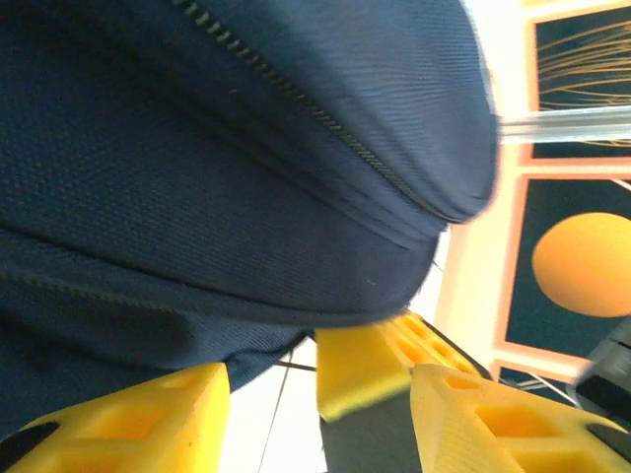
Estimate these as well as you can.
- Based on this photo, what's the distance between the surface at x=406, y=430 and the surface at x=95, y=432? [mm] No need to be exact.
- 84mm.
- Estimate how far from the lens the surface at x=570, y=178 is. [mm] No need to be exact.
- 692mm.
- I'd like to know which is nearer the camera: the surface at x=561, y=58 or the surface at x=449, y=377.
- The surface at x=449, y=377.
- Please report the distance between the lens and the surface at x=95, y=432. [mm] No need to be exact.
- 65mm.
